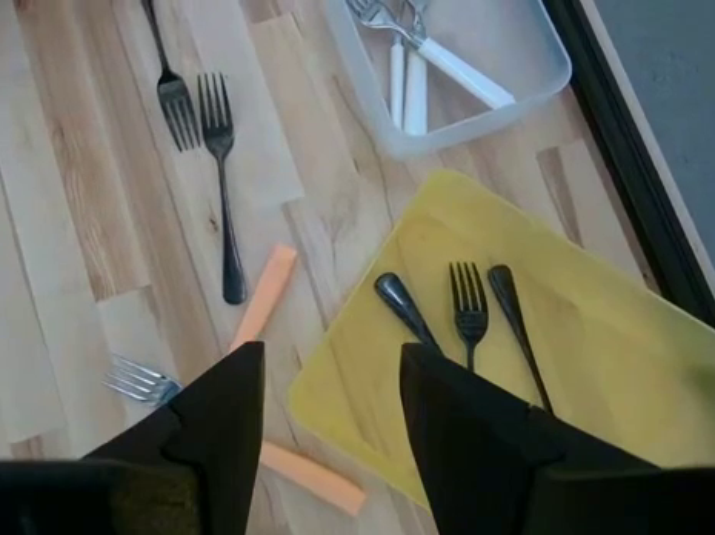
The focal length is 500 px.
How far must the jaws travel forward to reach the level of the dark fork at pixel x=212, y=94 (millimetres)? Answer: Approximately 319mm.
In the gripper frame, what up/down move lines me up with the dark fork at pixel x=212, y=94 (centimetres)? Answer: It's 6cm up.
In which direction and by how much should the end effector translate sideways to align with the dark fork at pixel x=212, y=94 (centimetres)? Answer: Around 7cm left.
